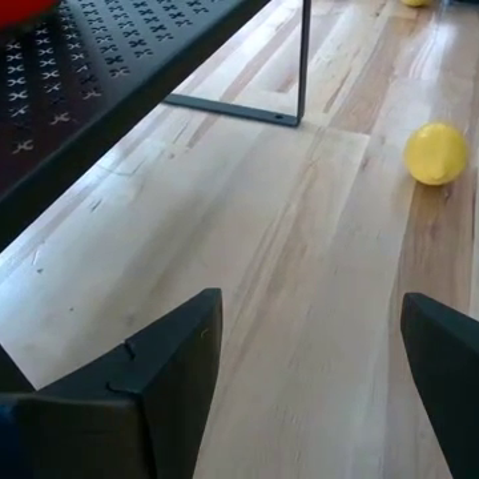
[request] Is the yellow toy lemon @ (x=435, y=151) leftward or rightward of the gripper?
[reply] That's right.
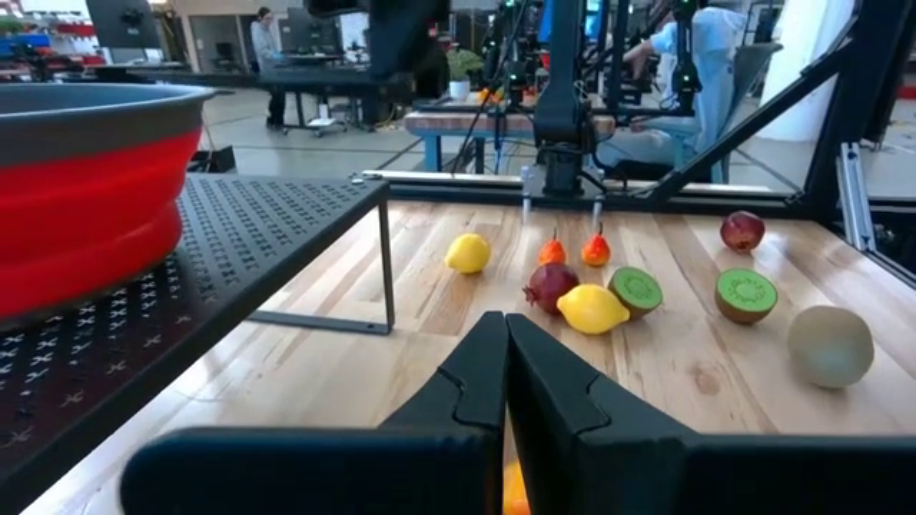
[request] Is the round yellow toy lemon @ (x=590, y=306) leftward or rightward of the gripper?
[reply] That's right.
